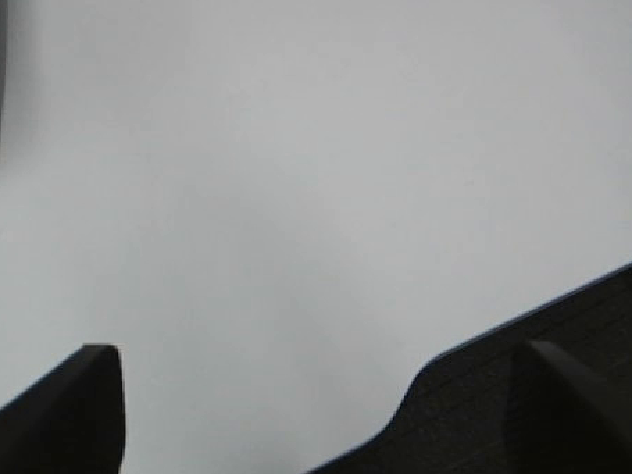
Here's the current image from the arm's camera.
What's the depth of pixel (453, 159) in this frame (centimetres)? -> That's 46.1 centimetres.
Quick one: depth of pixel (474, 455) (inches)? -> 46.6 inches or so.
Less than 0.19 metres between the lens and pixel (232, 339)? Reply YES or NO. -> NO
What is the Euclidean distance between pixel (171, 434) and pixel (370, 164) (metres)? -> 0.208 metres
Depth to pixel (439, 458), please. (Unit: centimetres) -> Pixel (439, 458) sits about 117.9 centimetres away.
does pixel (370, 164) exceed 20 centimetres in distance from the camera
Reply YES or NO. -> YES
